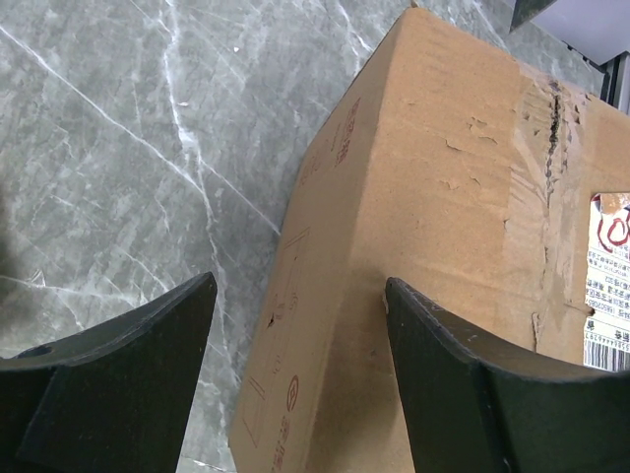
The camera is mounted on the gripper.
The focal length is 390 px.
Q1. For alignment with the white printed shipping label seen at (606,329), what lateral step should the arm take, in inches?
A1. right by 5.9 in

